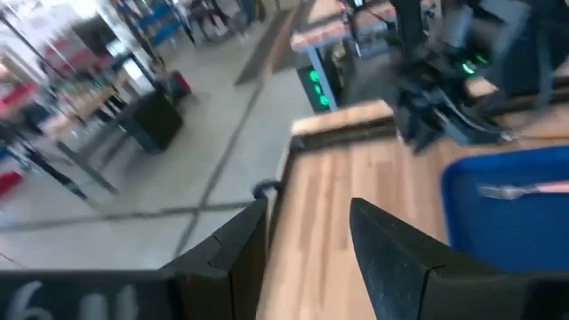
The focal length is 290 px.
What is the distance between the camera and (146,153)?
3.811m

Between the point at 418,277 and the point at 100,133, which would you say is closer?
the point at 418,277

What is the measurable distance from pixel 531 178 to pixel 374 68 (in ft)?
6.595

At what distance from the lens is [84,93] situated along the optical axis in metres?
3.352

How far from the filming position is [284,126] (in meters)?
2.821

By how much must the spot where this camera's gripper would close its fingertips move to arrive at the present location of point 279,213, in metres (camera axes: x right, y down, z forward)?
(-0.028, 0.115, 0.641)

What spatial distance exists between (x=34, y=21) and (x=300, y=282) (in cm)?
515.5

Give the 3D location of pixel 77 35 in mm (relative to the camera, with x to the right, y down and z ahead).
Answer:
(-2620, -1599, 3573)

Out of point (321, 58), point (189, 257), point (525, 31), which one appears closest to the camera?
point (189, 257)

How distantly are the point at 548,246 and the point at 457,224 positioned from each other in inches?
5.02

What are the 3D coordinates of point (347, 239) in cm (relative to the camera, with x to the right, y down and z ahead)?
(13.0, 16.5, 61.5)

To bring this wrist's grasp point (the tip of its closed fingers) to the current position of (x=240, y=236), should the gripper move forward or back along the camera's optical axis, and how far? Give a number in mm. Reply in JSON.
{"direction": "back", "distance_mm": 37}

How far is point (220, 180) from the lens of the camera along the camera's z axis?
8.572 ft

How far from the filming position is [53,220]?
3431 millimetres

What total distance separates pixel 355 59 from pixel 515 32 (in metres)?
2.573

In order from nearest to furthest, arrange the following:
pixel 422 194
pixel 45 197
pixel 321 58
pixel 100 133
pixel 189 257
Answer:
1. pixel 189 257
2. pixel 422 194
3. pixel 321 58
4. pixel 100 133
5. pixel 45 197

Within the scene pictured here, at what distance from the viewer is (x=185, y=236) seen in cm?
224.4

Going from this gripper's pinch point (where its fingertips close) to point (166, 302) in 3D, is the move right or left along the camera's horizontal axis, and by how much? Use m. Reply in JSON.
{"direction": "left", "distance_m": 0.025}

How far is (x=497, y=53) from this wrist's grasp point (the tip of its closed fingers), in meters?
0.265

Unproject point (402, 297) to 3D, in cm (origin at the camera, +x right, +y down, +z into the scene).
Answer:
(2.8, 3.3, 6.9)

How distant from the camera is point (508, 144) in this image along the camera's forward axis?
2.007 feet

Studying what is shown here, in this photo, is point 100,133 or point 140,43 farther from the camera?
point 140,43

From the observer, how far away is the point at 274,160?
2481 mm

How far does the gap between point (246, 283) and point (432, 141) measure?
0.390 m

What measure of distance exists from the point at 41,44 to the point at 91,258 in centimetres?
319.8

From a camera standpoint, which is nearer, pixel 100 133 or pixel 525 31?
pixel 525 31

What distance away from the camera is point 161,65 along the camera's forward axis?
505.2 centimetres
